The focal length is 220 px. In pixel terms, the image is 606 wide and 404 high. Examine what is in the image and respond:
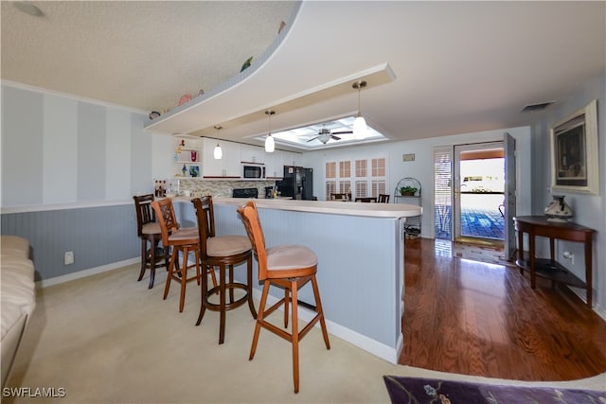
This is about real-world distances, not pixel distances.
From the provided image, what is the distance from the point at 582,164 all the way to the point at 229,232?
3863mm

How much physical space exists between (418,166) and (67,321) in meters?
6.04

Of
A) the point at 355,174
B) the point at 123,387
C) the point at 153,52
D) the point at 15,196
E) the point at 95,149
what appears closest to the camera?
the point at 123,387

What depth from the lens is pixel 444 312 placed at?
2.09 m

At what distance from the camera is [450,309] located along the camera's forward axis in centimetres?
214

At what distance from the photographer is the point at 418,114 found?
323cm

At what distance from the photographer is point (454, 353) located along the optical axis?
1.58 m

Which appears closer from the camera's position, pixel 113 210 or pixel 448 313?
pixel 448 313

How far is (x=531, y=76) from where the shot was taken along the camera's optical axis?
2.06 meters

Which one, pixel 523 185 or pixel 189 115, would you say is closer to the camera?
pixel 189 115

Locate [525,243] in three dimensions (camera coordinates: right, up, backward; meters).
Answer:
(4.11, -0.77, -4.07)

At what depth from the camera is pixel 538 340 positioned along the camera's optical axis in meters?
1.71

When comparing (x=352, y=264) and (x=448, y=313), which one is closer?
(x=352, y=264)

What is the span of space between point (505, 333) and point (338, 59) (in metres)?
2.57

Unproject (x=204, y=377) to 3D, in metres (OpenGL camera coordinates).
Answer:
(-0.62, -1.11, -1.38)

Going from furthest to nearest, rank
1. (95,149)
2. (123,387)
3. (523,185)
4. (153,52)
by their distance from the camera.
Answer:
(523,185)
(95,149)
(153,52)
(123,387)

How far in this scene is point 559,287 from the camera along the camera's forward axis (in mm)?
2570

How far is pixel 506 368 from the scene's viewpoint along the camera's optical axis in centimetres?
146

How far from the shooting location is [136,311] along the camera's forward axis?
2.11 meters

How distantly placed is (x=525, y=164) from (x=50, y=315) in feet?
22.8

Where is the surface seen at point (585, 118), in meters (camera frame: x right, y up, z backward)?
(2.82, 0.83, -2.19)

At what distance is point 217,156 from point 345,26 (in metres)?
2.44

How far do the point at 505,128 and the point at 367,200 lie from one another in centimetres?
276
